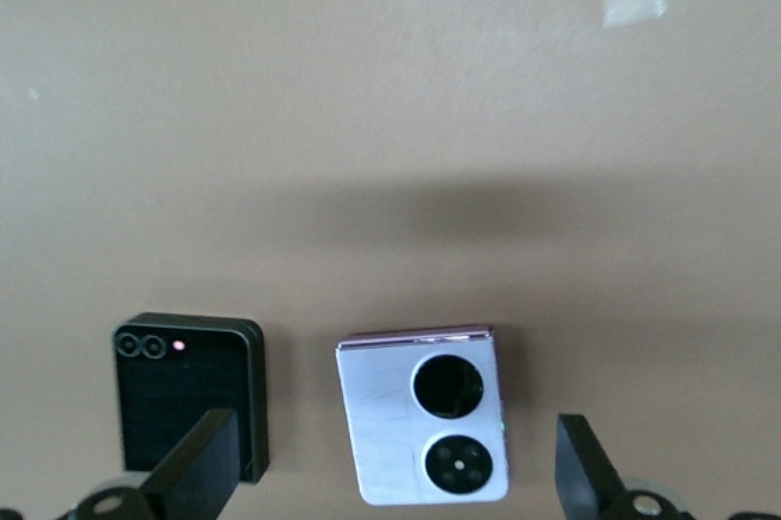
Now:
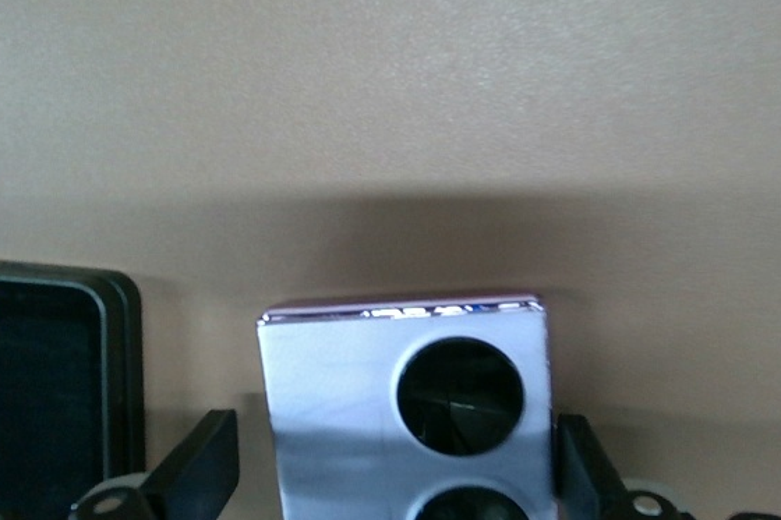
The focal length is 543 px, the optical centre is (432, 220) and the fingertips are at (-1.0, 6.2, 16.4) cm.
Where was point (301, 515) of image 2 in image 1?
[363, 454]
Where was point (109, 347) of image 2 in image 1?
[252, 364]
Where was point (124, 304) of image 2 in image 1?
[257, 338]
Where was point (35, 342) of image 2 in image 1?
[210, 362]
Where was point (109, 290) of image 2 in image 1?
[248, 331]
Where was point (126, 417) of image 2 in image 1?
[260, 404]
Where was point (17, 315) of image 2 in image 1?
[200, 347]
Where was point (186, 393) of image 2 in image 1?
[295, 389]
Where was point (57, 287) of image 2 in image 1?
[220, 332]
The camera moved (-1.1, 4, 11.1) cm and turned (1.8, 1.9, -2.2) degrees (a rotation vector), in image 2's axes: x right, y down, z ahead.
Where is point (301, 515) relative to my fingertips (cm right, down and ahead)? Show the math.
In image 1: (363, 454)
Lens distortion: small
Without the rotation = (363, 454) rotated by (-1.8, -1.9, 2.2) degrees = (334, 473)
Shift in y = 473 − 515 = -42 px
Pixels from centre = 473 − 220 = 253 px
Depth = (focal length × move down − pixels from centre × move ahead) ÷ shift = (543 × 4 − 253 × 11.1) ÷ (-42) = (2172 − 2808.3) ÷ (-42) = -636.3 ÷ (-42) = 15.1 cm
Right of the camera = (x − centre x) × depth ÷ focal length = (301 − 432) × 15.1 ÷ 543 = -3.6 cm
Down from the camera = (y − centre y) × depth ÷ focal length = (515 − 220) × 15.1 ÷ 543 = 8.2 cm
Offset = (right, down, depth) − fingertips = (-3.6, 8.2, 15.1) − (-1.0, 6.2, 16.4) = (-2.6, 2.0, -1.3) cm
Between the fingers? no
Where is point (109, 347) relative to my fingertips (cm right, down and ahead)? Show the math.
In image 1: (252, 364)
Lens distortion: small
Without the rotation = (252, 364) rotated by (-1.8, -1.9, 2.2) degrees = (224, 377)
Shift in x = 224 − 109 = 115 px
Pixels from centre = 224 − 432 = -208 px
Depth = (focal length × move right − pixels from centre × move ahead) ÷ shift = (543 × (-1.1) − (-208) × 11.1) ÷ 115 = (-597.3 − (-2308.8)) ÷ 115 = 1711.5 ÷ 115 = 14.9 cm
Right of the camera = (x − centre x) × depth ÷ focal length = (109 − 432) × 14.9 ÷ 543 = -8.9 cm
Down from the camera = (y − centre y) × depth ÷ focal length = (347 − 220) × 14.9 ÷ 543 = 3.5 cm
Offset = (right, down, depth) − fingertips = (-8.9, 3.5, 14.9) − (-1.0, 6.2, 16.4) = (-7.9, -2.7, -1.5) cm
Between the fingers? no
